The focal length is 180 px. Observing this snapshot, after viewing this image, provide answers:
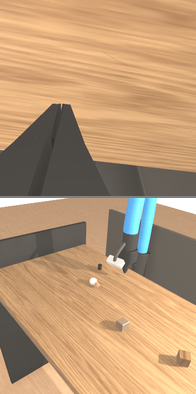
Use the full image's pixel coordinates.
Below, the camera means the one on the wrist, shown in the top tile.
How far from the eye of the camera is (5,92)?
12.2 centimetres

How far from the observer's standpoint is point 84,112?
0.137 meters

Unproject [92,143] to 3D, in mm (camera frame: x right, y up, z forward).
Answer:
(-5, -40, 161)

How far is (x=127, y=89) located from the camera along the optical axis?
0.126 metres

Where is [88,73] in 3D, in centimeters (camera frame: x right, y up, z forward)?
(-0.6, 1.5, 11.6)

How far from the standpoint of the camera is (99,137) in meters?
0.157

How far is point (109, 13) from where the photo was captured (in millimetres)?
94

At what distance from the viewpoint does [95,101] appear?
13.1 centimetres

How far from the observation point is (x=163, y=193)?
386 millimetres

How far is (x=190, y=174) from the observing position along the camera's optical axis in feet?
1.445

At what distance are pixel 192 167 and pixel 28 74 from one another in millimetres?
179

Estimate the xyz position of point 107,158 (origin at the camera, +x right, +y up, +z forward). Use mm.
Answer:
(9, -58, 177)

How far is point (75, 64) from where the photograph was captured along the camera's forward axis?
11.2 centimetres
